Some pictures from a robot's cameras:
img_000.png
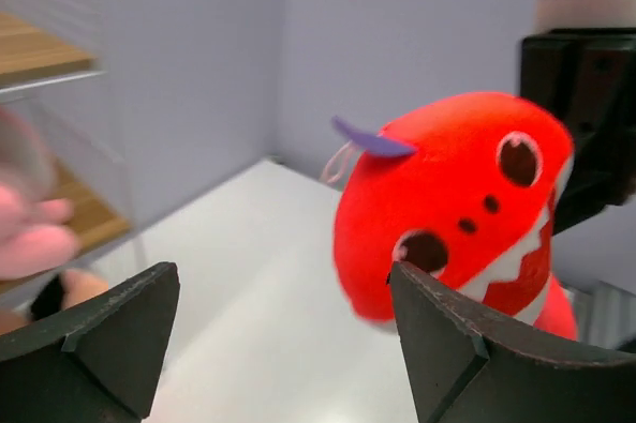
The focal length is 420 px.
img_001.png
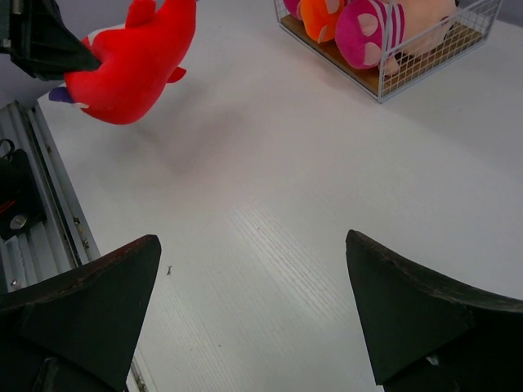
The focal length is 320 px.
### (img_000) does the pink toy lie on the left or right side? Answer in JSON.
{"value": "left"}

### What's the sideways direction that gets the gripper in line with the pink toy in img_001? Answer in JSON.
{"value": "right"}

